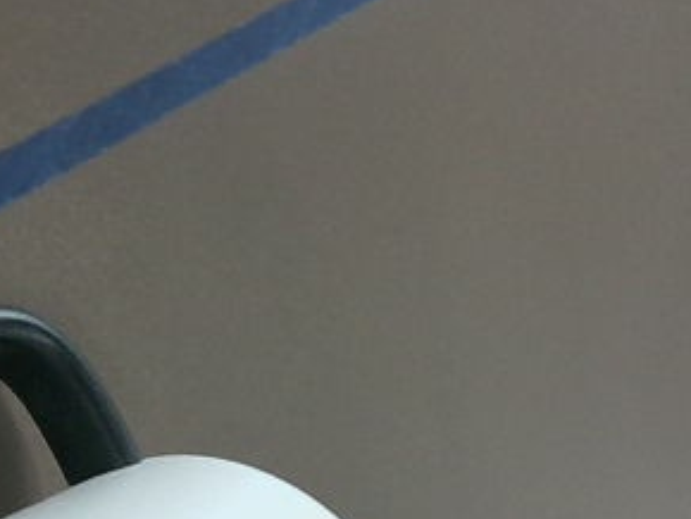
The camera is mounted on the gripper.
Operator: Estimate the true distance between the spot at [682, 258] and the spot at [527, 401].
Robot: A straight line from the spot at [682, 258] to the spot at [527, 401] would be 11 cm long.
Operator: the camera and the spot at [527, 401] more than 53 cm apart?
Robot: no
Operator: What is the true 3D distance from the spot at [380, 91] to the spot at [51, 389]?
Robot: Measured in 3D, the distance from the spot at [380, 91] to the spot at [51, 389] is 12 cm.
Operator: What depth would a depth sensor at the camera report for the spot at [148, 263]?
Robot: The range from the camera to the spot at [148, 263] is 23 cm.
